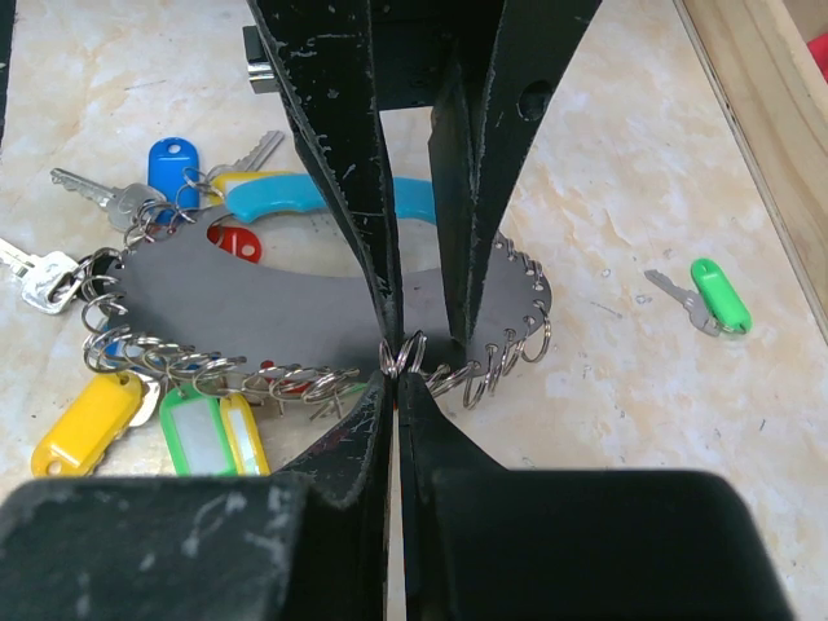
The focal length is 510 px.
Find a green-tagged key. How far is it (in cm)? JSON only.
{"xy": [722, 300], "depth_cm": 28.4}
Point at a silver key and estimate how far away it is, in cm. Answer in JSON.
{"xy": [691, 300], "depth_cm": 28.7}
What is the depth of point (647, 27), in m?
0.365
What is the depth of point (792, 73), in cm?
30.4
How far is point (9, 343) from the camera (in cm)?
20.1
